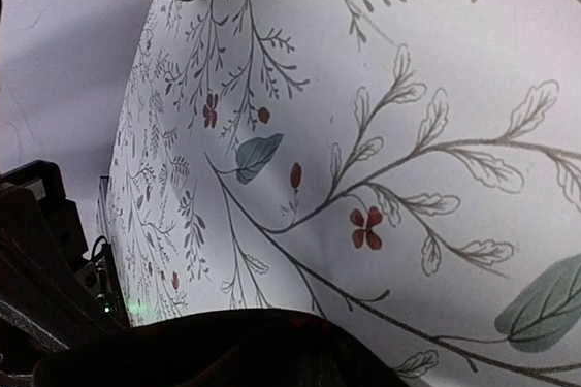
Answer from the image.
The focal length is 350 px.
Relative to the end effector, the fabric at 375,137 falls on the right.
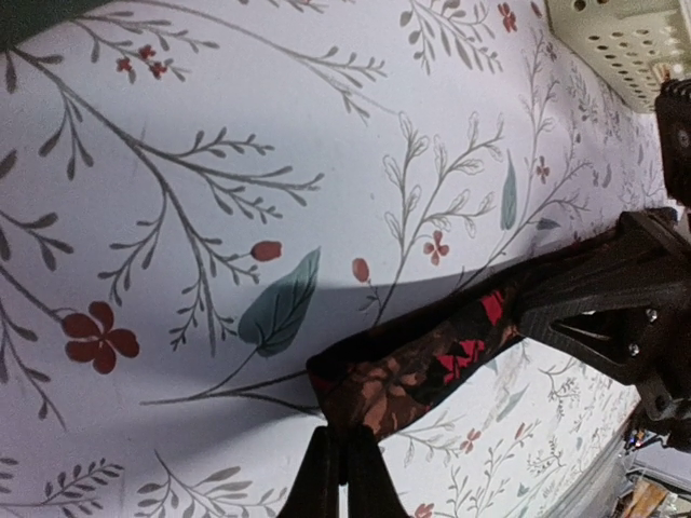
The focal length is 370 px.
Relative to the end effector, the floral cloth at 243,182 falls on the left.
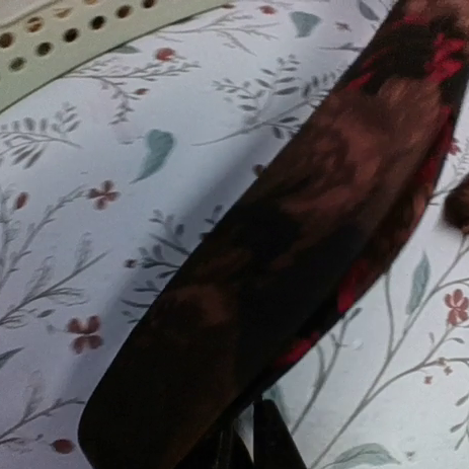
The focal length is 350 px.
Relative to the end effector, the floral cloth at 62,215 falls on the left.
